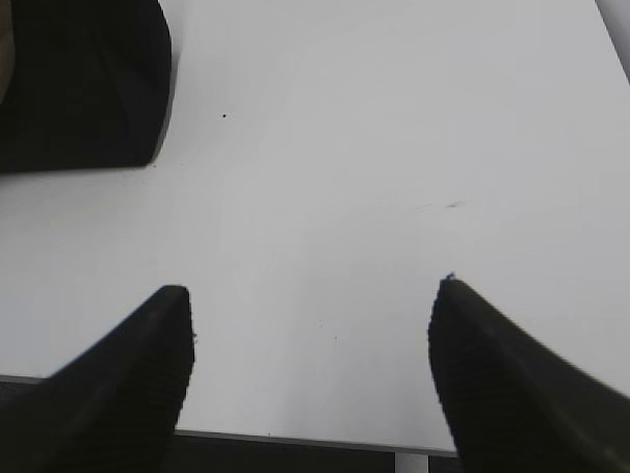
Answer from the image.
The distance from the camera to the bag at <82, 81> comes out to 0.360 m.
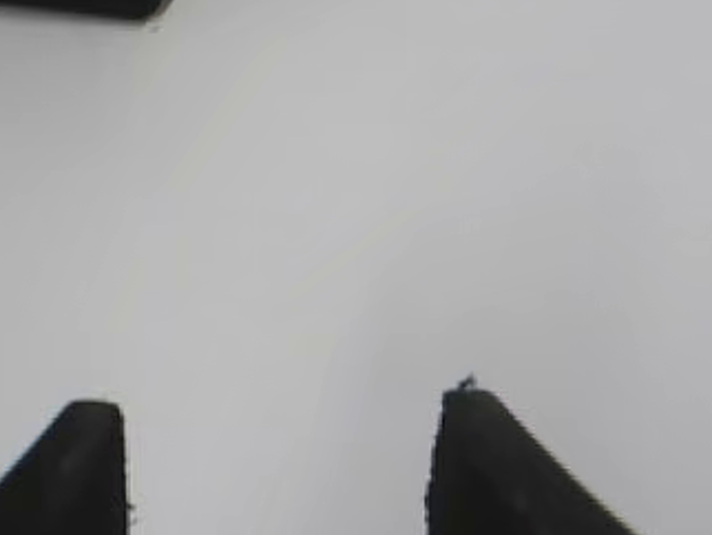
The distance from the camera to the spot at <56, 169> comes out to 0.385 m.
